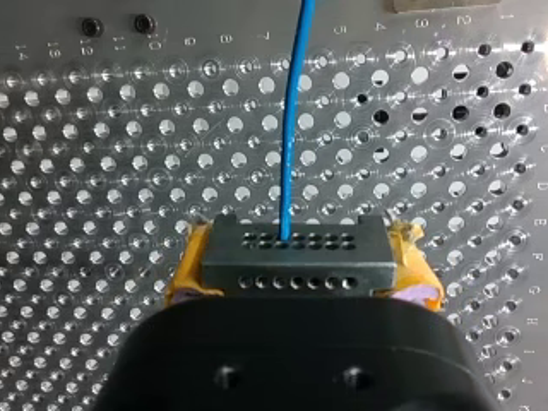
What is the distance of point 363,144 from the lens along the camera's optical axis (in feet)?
0.92

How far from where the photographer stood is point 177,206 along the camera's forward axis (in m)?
0.32

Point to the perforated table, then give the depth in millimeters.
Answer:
[64,129], 314 millimeters

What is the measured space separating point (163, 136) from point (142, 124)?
1.3cm

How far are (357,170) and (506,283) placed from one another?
0.11 meters

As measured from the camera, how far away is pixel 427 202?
0.28 metres

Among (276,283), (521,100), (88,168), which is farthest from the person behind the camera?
(88,168)

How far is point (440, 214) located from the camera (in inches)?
11.17

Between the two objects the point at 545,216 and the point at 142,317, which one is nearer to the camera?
the point at 545,216

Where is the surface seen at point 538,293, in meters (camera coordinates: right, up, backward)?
(0.151, -0.050, -0.287)

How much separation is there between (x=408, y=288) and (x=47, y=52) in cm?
26.8

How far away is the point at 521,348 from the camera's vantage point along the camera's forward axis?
0.988ft

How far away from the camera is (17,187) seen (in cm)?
33.2

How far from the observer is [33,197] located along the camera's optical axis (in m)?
0.33

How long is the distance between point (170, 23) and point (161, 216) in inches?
4.38

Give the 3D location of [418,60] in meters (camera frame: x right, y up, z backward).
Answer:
(0.074, 0.074, -0.262)

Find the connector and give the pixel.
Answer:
[295, 250]

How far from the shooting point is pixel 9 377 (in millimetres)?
381

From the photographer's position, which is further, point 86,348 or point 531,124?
point 86,348

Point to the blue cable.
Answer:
(290, 129)
